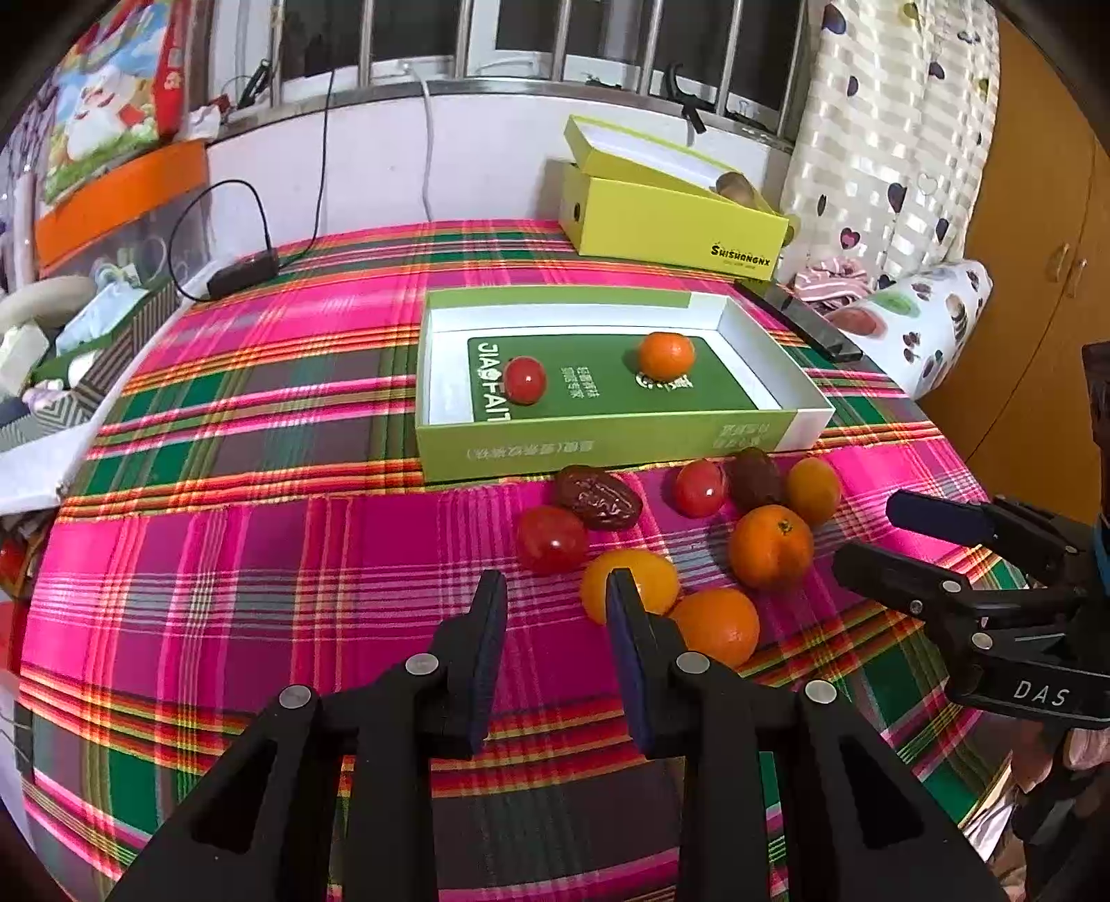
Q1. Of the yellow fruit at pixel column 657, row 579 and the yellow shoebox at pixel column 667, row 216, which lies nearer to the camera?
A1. Pretty sure it's the yellow fruit.

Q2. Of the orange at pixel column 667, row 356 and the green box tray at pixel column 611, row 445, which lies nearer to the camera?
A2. Pretty sure it's the green box tray.

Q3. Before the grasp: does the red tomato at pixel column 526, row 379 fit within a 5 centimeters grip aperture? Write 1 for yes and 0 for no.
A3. 1

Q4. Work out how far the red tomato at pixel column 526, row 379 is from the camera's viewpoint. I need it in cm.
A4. 23 centimeters from the camera.

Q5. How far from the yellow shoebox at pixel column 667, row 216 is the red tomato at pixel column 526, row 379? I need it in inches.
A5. Roughly 13 inches in a straight line.

